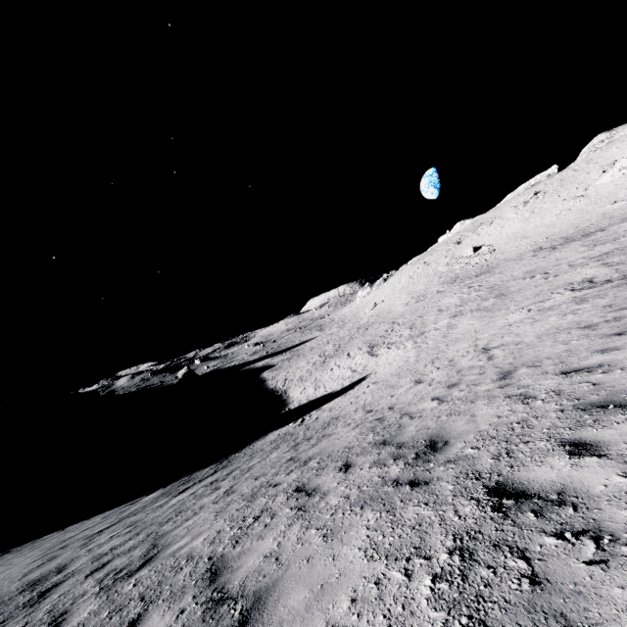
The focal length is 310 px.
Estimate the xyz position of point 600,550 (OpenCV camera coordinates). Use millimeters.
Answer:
(2060, 1701, 2254)

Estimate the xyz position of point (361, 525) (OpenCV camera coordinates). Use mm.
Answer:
(603, 2693, 3980)

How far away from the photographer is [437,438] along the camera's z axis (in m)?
6.02

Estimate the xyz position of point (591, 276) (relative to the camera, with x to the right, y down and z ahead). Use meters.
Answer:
(14.83, -1.96, 16.73)

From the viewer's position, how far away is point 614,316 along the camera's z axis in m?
8.66

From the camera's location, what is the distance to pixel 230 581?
13.2 feet

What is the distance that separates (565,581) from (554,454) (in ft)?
6.30

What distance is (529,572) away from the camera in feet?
7.60

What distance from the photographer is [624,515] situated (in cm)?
243

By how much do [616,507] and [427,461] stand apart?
2.76 meters

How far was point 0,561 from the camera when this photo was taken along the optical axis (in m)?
12.1

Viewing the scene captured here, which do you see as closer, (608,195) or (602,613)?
(602,613)

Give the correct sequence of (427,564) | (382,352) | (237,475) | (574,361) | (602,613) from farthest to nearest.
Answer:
(382,352), (237,475), (574,361), (427,564), (602,613)

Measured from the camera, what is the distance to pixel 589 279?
16.3 metres

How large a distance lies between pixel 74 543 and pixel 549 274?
3032cm

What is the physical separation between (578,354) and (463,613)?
694cm

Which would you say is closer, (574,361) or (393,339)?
(574,361)

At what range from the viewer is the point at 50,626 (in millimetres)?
4836

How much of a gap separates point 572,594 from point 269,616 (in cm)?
262

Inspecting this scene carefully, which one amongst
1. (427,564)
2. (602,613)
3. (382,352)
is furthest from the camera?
(382,352)

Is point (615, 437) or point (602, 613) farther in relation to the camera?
point (615, 437)

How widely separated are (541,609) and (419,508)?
1.84 m

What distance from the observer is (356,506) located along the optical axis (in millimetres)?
4590
